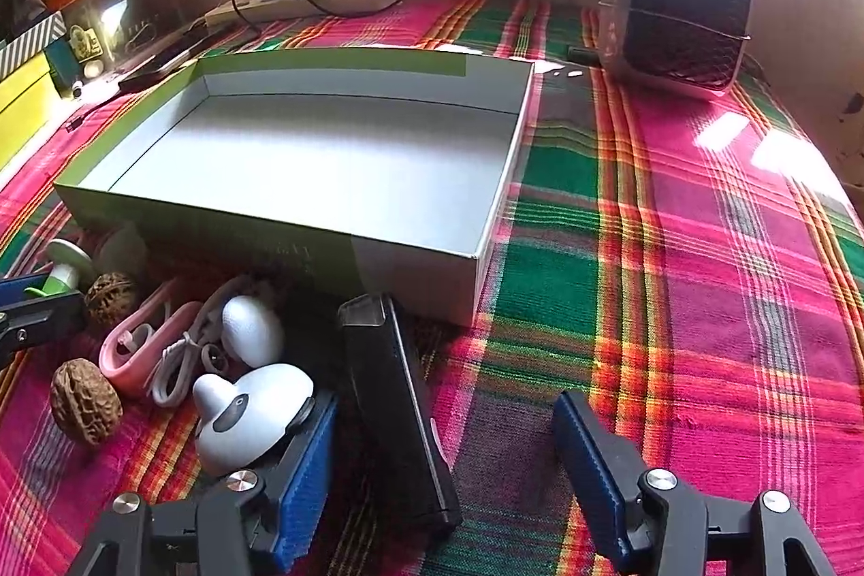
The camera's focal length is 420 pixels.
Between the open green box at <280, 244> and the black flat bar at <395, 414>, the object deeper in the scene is the open green box.
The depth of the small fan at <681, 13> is 20 centimetres.
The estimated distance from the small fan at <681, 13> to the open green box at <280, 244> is 29 centimetres.
